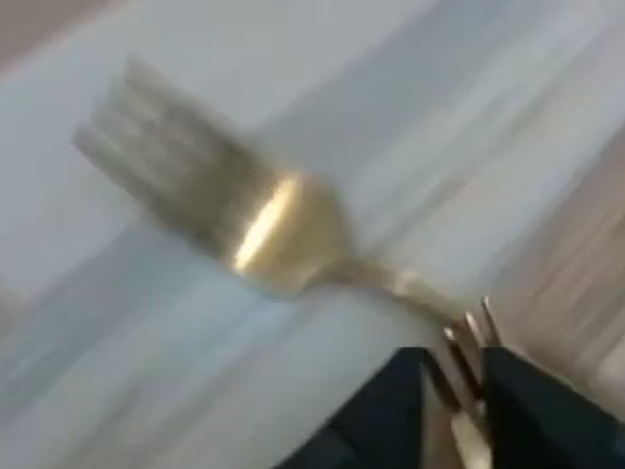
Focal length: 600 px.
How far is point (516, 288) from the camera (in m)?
0.131
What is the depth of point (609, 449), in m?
0.067
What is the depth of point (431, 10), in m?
0.146
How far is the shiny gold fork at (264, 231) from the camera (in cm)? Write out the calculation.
Actual span ≈ 2.6 cm
Edges: (236, 274), (303, 174)
Span in the image = √((303 − 236)² + (274 − 174)²) = 120 px
Depth = focal length × actual span / span in the image = 600 × 2.6 / 120 = 13.0 cm
